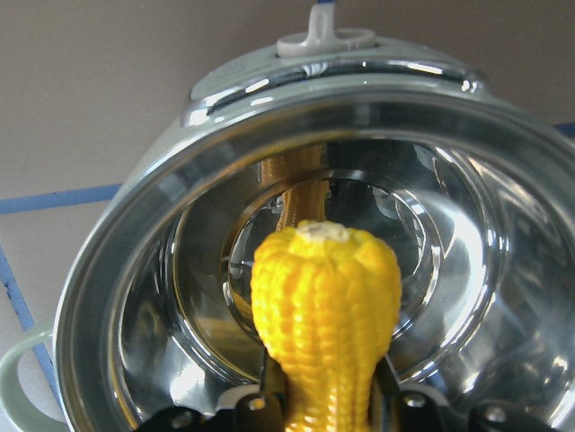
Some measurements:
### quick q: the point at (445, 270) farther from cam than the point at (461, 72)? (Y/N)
Y

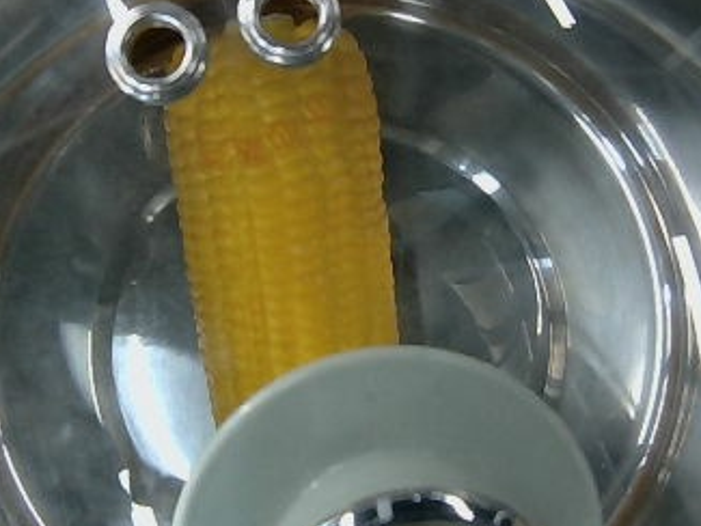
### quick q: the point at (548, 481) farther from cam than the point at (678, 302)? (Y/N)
N

